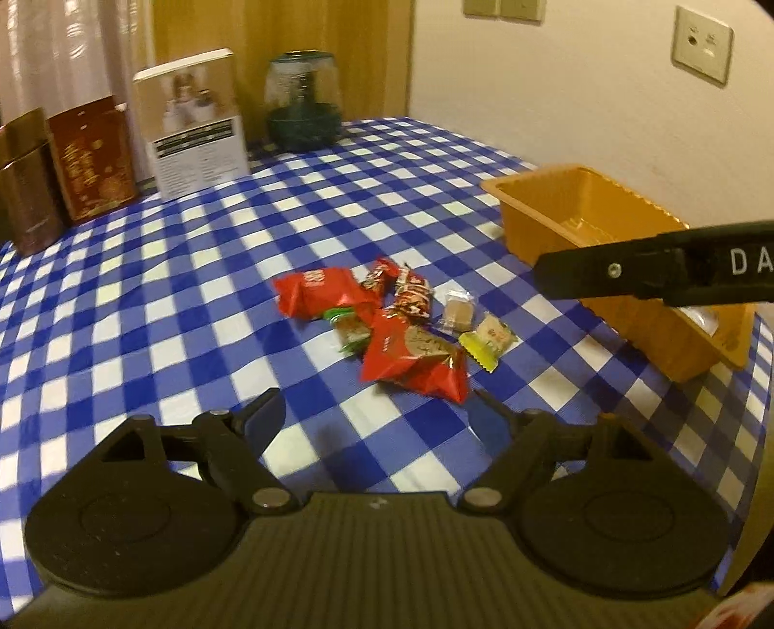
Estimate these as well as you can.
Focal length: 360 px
With the gripper opened to 3.1 inches, will the red snack packet at (404, 354) fit between the fingers? -> yes
Measure the straight-line distance from the orange plastic tray at (555, 208) to the red snack packet at (404, 354). -> roughly 11 inches
Out of the red snack packet at (404, 354) and the orange plastic tray, which one is the farther away? -> the orange plastic tray
